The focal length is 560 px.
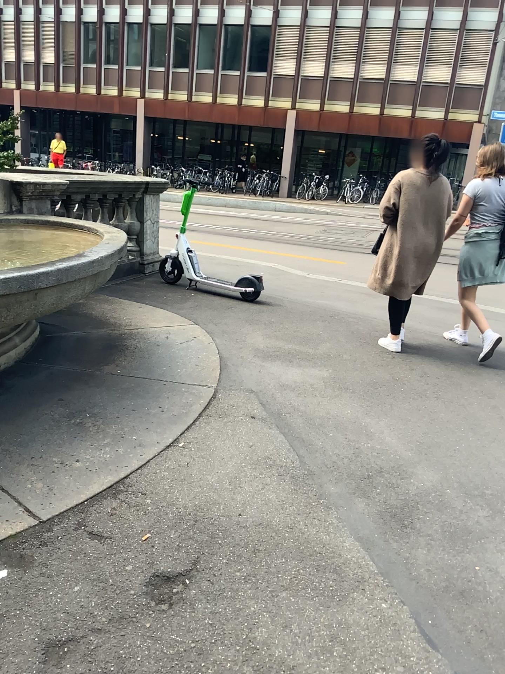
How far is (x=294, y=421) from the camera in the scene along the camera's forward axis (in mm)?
3225

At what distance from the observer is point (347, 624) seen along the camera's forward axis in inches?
72.1

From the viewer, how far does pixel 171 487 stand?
8.18 ft

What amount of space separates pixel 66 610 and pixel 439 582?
1312 mm

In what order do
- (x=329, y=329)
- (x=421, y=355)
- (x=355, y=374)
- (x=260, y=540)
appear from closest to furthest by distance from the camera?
(x=260, y=540), (x=355, y=374), (x=421, y=355), (x=329, y=329)

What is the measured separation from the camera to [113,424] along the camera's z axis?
9.77ft

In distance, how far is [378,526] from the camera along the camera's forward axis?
2346mm

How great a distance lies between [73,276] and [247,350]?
1645mm

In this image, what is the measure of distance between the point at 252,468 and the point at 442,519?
2.88 feet

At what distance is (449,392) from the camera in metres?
3.82

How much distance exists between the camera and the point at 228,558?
2.09 meters

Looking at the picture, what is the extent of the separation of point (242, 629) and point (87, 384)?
201 centimetres

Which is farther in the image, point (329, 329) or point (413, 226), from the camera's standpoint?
point (329, 329)

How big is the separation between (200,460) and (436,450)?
1.28 meters

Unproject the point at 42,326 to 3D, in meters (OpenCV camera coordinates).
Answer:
(-1.61, -0.02, 4.29)

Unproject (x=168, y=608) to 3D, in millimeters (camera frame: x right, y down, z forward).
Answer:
(-273, 913, 1835)

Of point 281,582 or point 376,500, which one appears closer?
point 281,582

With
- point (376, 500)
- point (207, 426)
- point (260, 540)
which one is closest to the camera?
point (260, 540)

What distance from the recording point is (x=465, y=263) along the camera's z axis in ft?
14.5

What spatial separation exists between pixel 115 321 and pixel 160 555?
2870 mm

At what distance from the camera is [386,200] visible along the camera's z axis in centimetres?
427

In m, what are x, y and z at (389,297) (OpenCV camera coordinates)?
(1.10, -0.26, 4.46)

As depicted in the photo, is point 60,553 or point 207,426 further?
point 207,426
